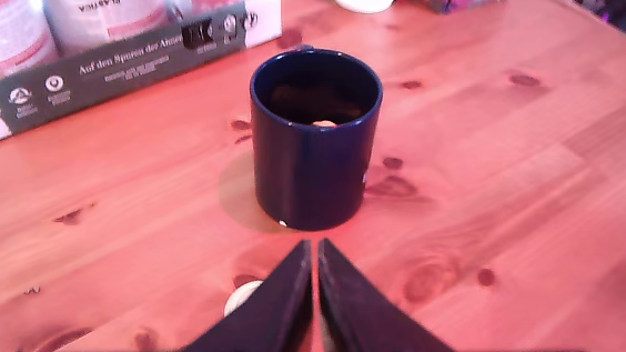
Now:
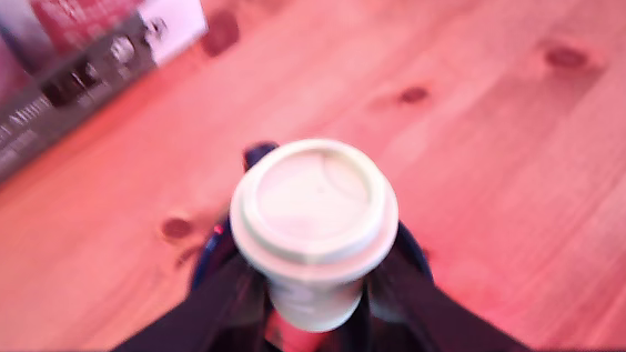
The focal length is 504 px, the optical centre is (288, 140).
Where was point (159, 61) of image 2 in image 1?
[247, 44]
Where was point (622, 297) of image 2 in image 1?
[535, 204]
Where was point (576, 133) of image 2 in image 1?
[522, 118]
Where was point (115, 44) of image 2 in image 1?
[227, 19]
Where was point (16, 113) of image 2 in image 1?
[164, 40]
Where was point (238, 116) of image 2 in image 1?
hidden
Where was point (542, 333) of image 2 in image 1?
[472, 213]
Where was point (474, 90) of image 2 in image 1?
[454, 87]
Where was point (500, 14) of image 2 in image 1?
[482, 53]
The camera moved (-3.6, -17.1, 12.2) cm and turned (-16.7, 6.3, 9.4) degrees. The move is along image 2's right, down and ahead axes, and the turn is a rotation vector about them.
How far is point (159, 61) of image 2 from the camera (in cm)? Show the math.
Same point in image 1: (247, 44)
Lens distortion: small
Without the rotation = (247, 44) rotated by (16.7, -6.3, -9.4) degrees = (153, -111)
Shift in y = -111 - 61 = -172 px
Pixels from centre = -111 - 140 = -251 px
Depth = (focal length · move down - pixels from centre · move ahead) / shift = (504 · (-17.1) - (-251) · 12.2) / (-172) = (-8618.4 - (-3062.2)) / (-172) = -5556.2 / (-172) = 32.3 cm
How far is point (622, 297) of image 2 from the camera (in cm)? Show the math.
Same point in image 1: (535, 204)
Lens distortion: small
Without the rotation = (535, 204) rotated by (16.7, -6.3, -9.4) degrees = (468, 21)
Shift in y = 21 - 297 = -276 px
Pixels from centre = 21 - 140 = -119 px
Depth = (focal length · move down - pixels from centre · move ahead) / shift = (504 · (-17.1) - (-119) · 12.2) / (-276) = (-8618.4 - (-1451.8)) / (-276) = -7166.6 / (-276) = 26.0 cm
